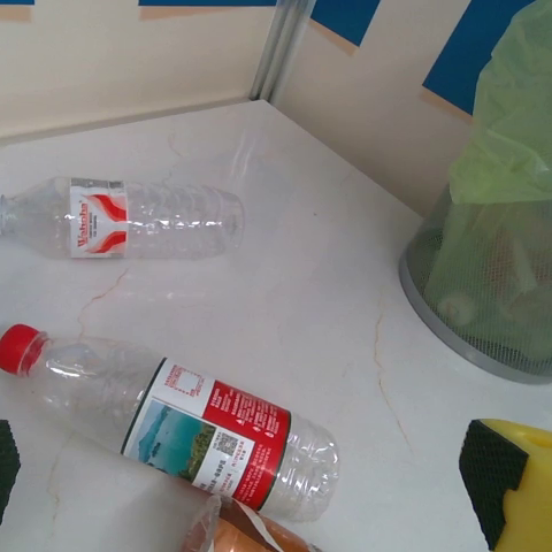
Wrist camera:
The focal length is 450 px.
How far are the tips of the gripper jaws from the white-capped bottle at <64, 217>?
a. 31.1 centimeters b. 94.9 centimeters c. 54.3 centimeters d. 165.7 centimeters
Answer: a.
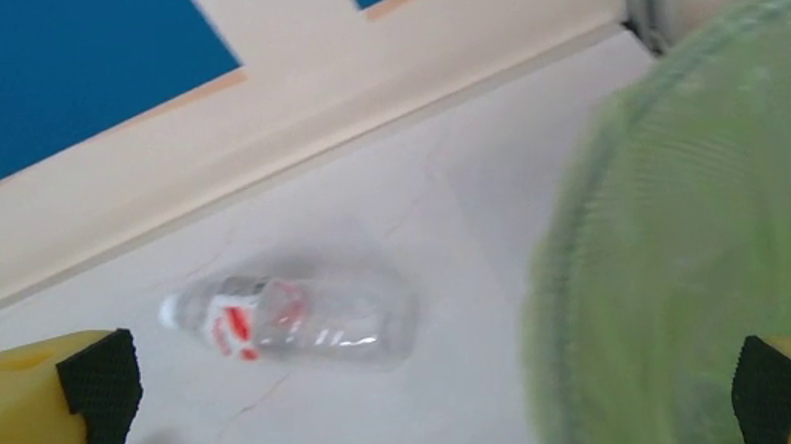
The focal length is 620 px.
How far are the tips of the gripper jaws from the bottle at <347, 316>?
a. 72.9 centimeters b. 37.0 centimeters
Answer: b.
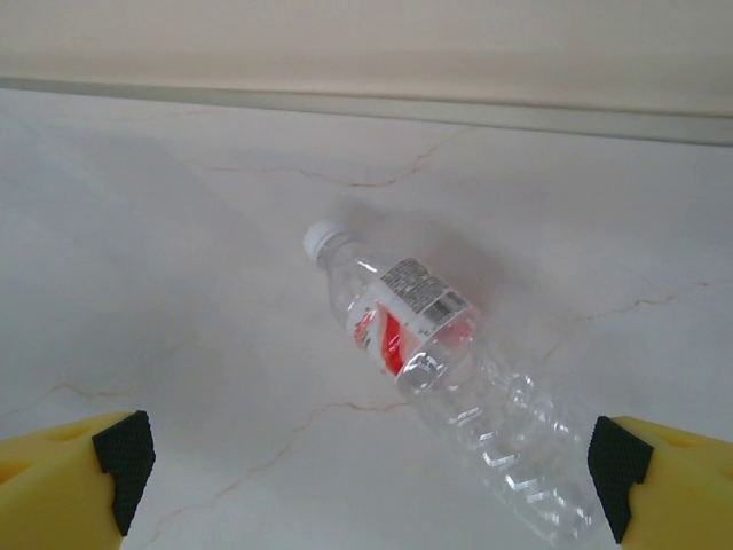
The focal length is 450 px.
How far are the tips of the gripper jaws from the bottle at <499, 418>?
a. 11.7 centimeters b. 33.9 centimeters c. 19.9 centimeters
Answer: c.
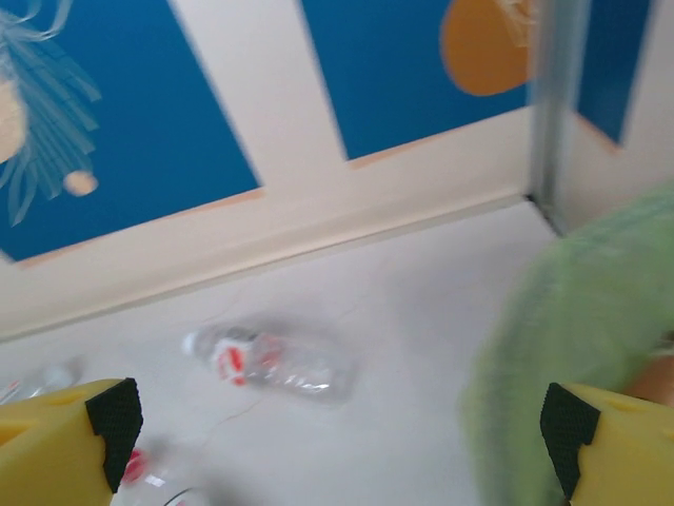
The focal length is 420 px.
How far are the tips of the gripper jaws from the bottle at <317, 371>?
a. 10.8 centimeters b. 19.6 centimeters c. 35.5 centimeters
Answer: c.
